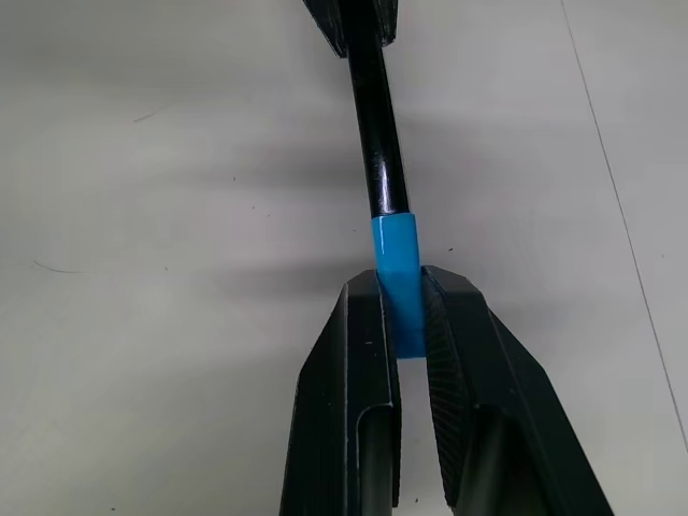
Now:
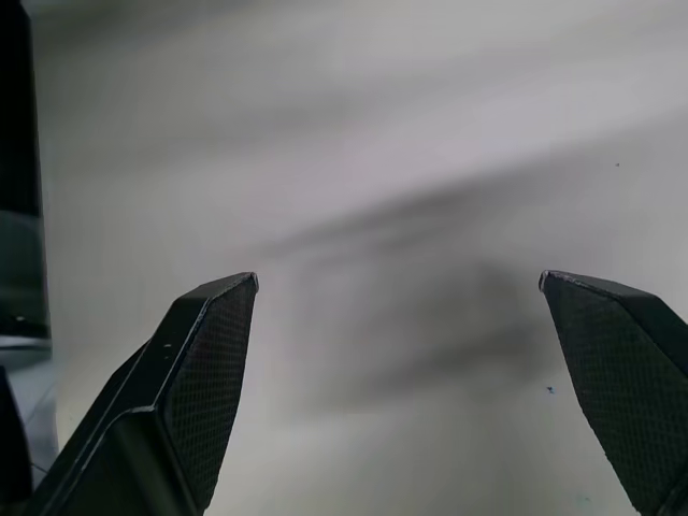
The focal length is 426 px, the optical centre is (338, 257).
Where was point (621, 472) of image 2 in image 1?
on the gripper
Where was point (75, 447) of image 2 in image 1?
on the gripper
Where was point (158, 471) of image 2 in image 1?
on the gripper
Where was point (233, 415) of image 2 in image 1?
on the gripper
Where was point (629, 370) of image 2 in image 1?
on the gripper
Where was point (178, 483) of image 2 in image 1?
on the gripper
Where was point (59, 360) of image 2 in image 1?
out of view
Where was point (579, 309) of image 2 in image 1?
on the gripper
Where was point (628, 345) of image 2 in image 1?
on the gripper
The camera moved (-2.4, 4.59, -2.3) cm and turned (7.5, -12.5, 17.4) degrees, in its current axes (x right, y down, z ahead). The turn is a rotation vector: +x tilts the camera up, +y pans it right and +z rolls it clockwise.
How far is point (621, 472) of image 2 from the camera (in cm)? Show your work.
Match in image 1: it moves with the camera, so can't triangulate
Depth ≈ 7.3 cm
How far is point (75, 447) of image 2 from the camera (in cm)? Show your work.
Match in image 1: it moves with the camera, so can't triangulate
Depth ≈ 5.4 cm
